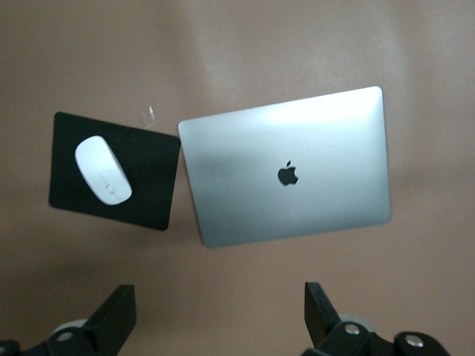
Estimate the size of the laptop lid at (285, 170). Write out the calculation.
True size ≈ 30.1 cm
Endpoints: (192, 187), (386, 153)
Apparent size = √((386 − 192)² + (187 − 153)²) = 197 px
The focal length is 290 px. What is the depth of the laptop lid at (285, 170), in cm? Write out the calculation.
Distance from the camera = focal length × true size / apparent size = 290 × 30.1 / 197 = 44.3 cm
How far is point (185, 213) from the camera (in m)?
0.48
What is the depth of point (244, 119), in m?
0.43
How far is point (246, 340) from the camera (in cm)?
52.4
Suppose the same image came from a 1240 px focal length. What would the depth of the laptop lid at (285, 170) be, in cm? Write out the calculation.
Distance from the camera = focal length × true size / apparent size = 1240 × 30.1 / 197 = 189.5 cm
